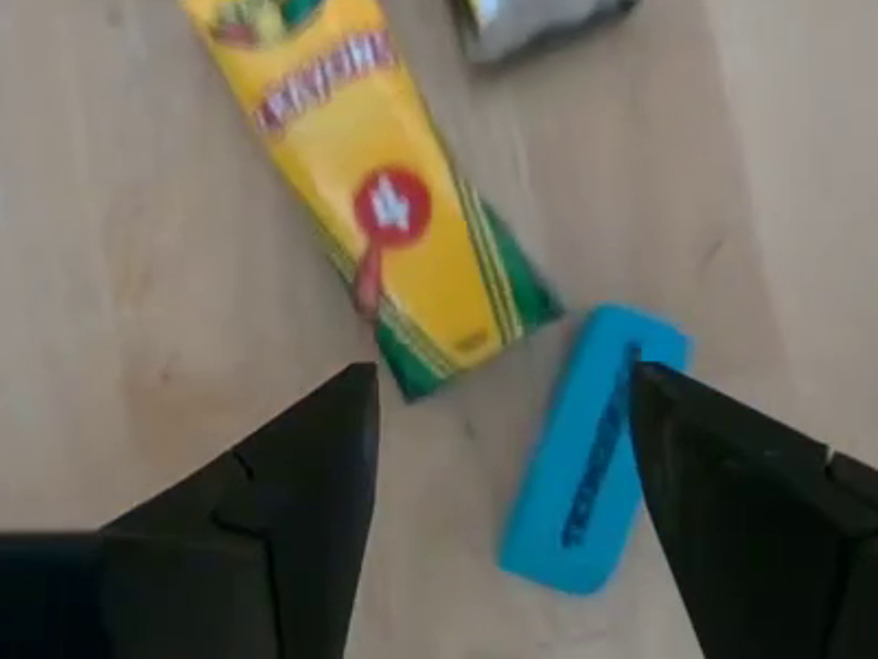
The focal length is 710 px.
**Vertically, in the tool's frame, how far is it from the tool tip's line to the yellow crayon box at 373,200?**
2.0cm up

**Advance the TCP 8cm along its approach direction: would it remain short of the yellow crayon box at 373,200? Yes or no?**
no

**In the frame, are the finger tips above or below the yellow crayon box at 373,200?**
below

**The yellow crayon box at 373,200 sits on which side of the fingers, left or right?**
left

